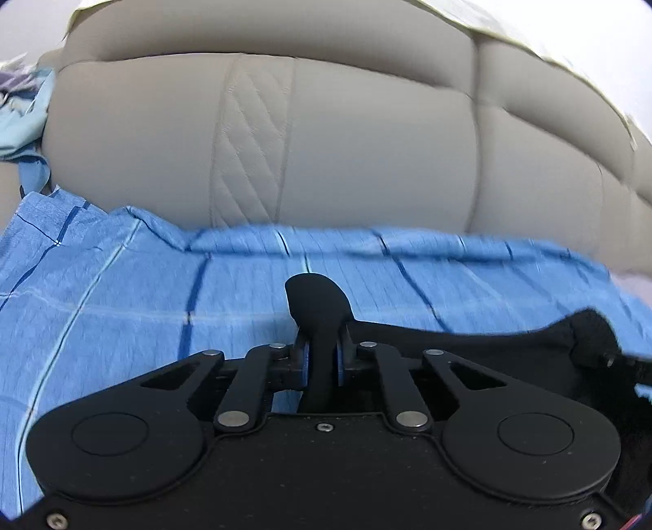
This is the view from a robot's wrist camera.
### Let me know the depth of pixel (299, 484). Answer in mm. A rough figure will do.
42

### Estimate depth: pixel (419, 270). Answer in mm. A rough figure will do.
335

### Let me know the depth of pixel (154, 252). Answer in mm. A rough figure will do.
296

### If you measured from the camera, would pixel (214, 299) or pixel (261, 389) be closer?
pixel (261, 389)

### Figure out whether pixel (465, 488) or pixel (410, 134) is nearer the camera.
pixel (465, 488)

